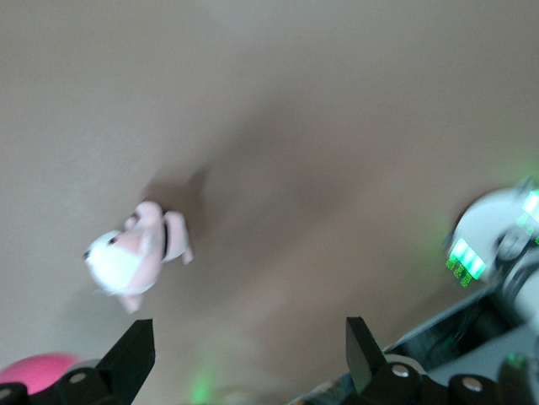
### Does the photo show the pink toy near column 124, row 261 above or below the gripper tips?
above

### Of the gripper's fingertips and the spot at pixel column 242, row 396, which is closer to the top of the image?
the gripper's fingertips

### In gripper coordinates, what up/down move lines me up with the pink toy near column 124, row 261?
down 67 millimetres

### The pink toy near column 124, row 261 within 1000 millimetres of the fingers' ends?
yes

